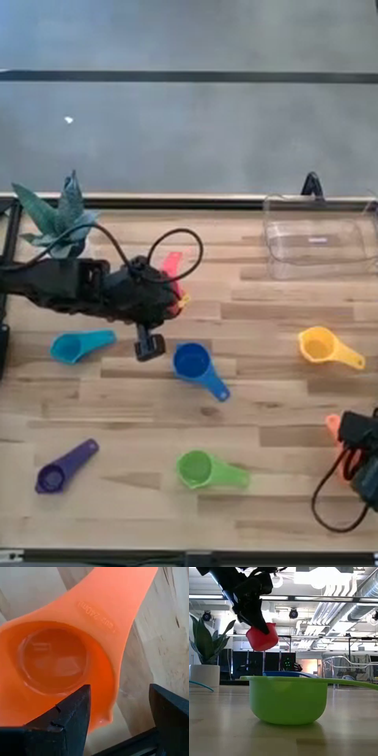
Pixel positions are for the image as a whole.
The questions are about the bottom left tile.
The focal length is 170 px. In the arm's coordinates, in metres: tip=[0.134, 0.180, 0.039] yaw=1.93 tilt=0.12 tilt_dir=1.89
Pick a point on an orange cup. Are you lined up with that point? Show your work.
Orange cup: pixel (44, 666)
Going straight down, the gripper lands at: (121, 689)
Error right in the image ≈ -0.057 m
Error up in the image ≈ 0.002 m
Image right, in the arm's axes = (cos(yaw), sin(yaw)) = (cos(1.93), sin(1.93)) = (-0.352, 0.936)
Image up, in the arm's axes = (-sin(yaw), cos(yaw)) = (-0.936, -0.352)
Move = error right × image right + error up × image up = -0.057 × (-0.352, 0.936) + 0.002 × (-0.936, -0.352) = (0.018, -0.054) m
Target = tip + move = (0.134, 0.180) + (0.018, -0.054) = (0.152, 0.126) m
Length of the move = √(0.018² + (-0.054)²) = 0.057 m
Lined up (within 0.02 m)? 0.057 ≥ 0.02, so no
